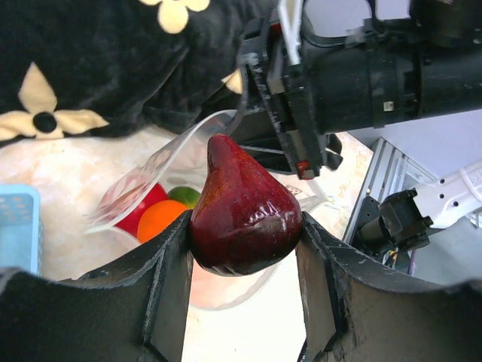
Let me know the depth of the dark red-purple fruit at [246, 216]. I need it in cm.

Approx. 10.7 cm.

Determine whether the dark red-purple fruit at [246, 216] is narrower than 10 cm. Write 1 for yes and 0 for no.

1

Kindly provide the distance between the dark red-purple fruit at [246, 216] and the light-blue basket at [20, 225]. I need it in cm.

Approx. 38.5 cm.

How much distance separates the camera from the light-blue basket? I need it in cm.

Approx. 36.5 cm.

Let me know the depth of the orange fruit at [163, 213]. I need it in cm.

Approx. 30.8 cm.

